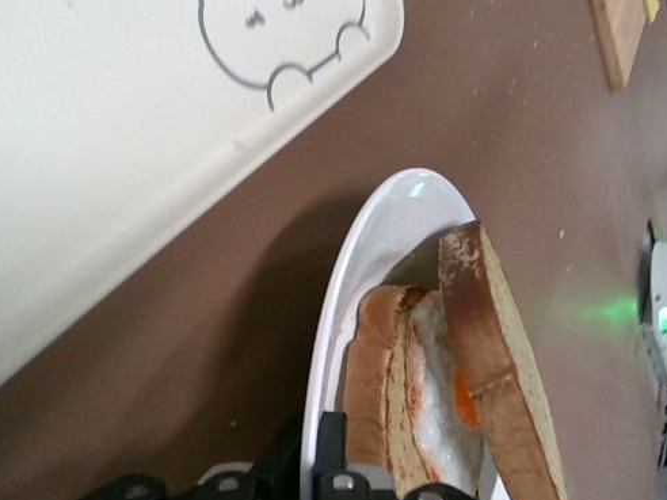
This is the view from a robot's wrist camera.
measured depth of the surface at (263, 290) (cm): 20.8
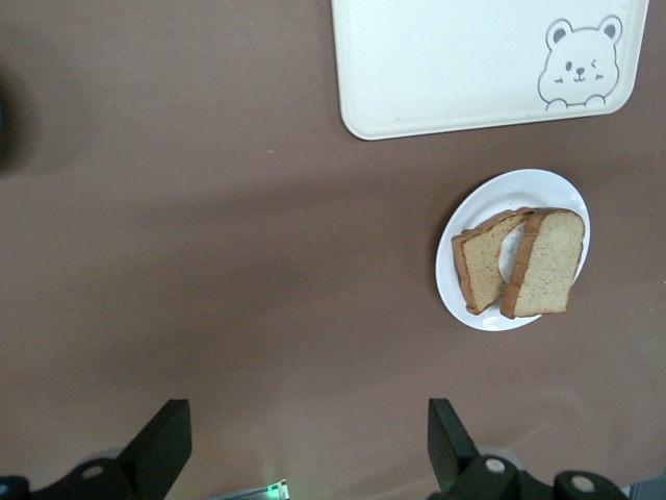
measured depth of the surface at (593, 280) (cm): 60.9
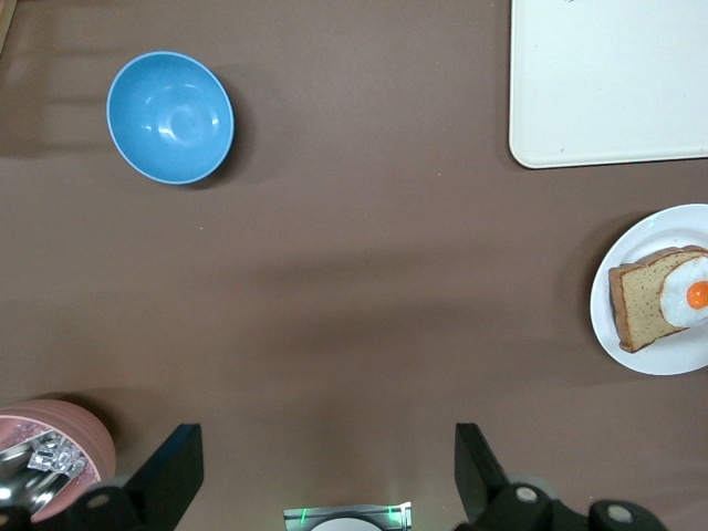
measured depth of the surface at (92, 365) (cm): 58.3
